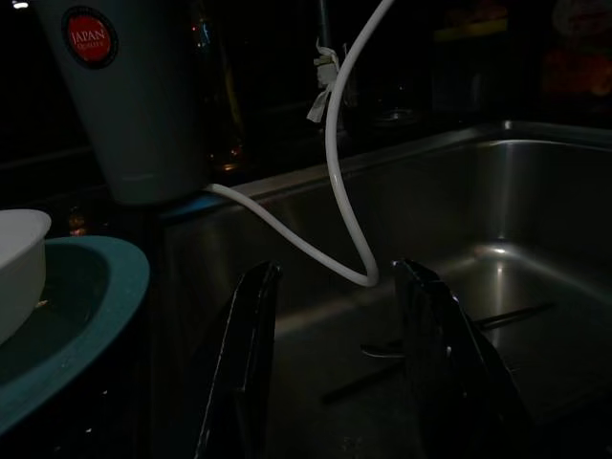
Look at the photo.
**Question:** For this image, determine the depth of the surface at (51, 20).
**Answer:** 331 mm

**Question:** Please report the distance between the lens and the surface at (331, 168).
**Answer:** 354 mm

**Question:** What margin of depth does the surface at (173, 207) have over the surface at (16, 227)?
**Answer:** 202 mm

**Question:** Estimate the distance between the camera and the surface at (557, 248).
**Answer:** 534 mm

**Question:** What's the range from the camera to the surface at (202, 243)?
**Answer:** 420 mm

